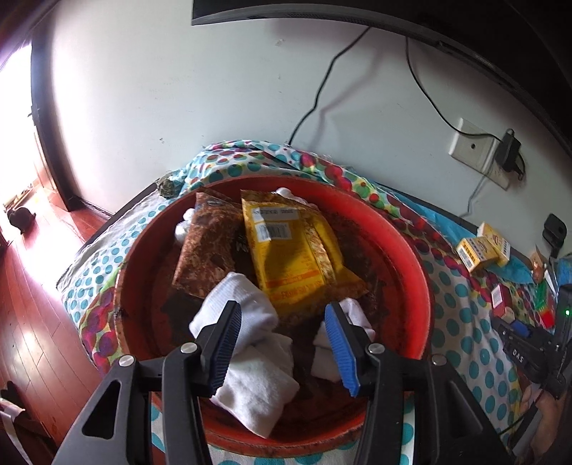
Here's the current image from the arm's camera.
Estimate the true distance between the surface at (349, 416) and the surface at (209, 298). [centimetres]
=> about 14.9 cm
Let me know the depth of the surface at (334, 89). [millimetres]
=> about 324 mm
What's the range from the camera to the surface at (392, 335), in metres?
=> about 0.194 m
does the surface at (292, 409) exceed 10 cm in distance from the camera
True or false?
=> true
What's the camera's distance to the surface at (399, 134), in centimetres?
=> about 33.4 cm
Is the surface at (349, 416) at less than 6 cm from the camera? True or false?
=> false
